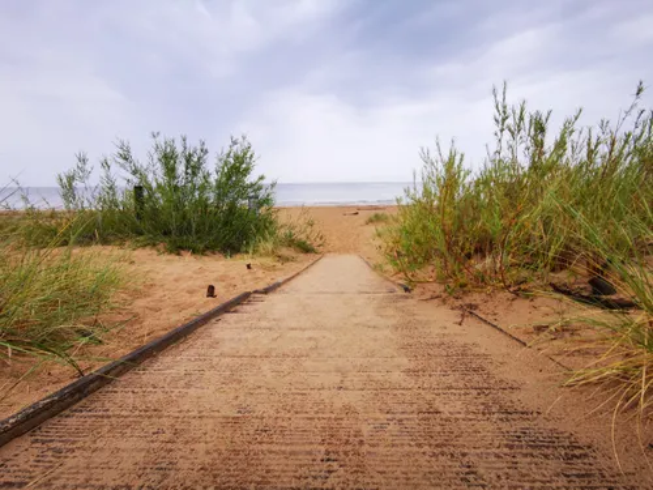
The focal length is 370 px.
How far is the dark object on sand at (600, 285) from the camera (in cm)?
304.2
